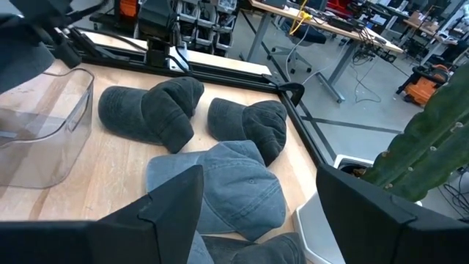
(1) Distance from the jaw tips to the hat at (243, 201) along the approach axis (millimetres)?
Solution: Looks like 182 mm.
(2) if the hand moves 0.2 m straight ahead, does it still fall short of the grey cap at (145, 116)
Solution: Yes
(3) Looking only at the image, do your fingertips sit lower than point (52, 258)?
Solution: No.
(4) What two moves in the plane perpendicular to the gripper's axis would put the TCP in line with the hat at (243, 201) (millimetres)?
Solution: To line the gripper up with the hat at (243, 201) in its own frame, it should move 1 mm to the left and 150 mm down.
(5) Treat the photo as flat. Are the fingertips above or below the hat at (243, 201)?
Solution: In the photo, the fingertips are above the hat at (243, 201).
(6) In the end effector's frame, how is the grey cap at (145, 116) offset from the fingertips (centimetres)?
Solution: The hand-frame displacement from the fingertips to the grey cap at (145, 116) is 17.9 cm to the left, 6.7 cm down and 32.2 cm forward.
